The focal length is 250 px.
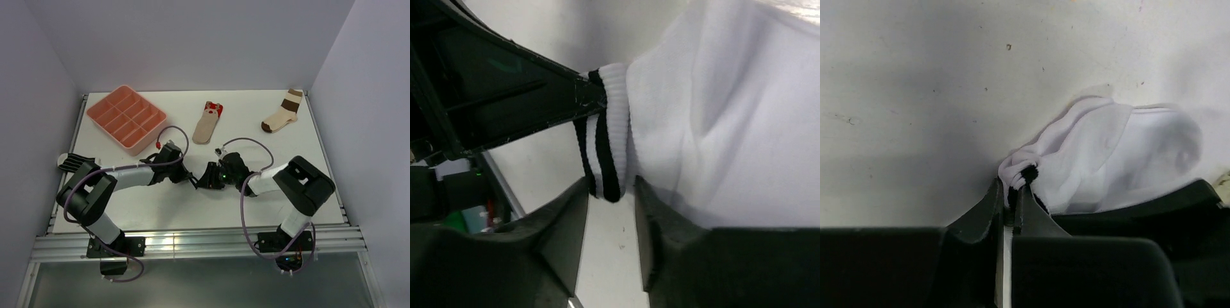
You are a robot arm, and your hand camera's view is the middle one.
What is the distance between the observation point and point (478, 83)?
127 mm

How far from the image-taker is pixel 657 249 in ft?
0.219

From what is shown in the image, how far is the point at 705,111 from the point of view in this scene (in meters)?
0.110

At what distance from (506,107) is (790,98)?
128 millimetres

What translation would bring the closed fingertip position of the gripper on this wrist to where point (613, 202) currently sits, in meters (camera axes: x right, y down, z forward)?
(0.001, 0.009, -0.006)

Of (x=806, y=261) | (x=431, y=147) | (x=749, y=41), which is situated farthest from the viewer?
(x=431, y=147)

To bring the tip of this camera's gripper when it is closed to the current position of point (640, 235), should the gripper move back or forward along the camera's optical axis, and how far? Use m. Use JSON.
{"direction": "back", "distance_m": 0.031}

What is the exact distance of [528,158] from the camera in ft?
0.961

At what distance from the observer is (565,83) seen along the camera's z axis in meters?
0.137

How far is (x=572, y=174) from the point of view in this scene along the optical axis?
0.219 m

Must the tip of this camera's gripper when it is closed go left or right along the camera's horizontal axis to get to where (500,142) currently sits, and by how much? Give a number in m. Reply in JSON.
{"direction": "left", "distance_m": 0.057}

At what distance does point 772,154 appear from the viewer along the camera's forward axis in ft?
0.316

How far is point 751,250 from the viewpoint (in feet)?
0.104

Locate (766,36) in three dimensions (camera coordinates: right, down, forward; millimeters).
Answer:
(54, -43, 91)

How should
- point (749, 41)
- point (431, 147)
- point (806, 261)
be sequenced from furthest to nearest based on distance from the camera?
point (431, 147), point (749, 41), point (806, 261)

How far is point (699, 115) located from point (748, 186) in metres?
0.037

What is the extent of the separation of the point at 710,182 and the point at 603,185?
58 millimetres

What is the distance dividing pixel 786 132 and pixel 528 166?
27.0 cm

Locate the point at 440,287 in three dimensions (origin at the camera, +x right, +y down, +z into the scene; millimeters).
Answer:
(-26, 19, 36)

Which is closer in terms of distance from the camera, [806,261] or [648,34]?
[806,261]

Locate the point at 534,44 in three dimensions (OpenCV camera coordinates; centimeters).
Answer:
(-8.0, -10.1, 23.5)

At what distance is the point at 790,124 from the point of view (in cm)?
9.0

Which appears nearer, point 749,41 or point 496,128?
point 749,41

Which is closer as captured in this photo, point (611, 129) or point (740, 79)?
point (740, 79)

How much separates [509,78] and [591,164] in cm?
6.3

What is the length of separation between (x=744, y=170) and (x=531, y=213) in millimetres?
87

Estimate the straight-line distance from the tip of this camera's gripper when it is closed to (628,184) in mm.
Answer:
14
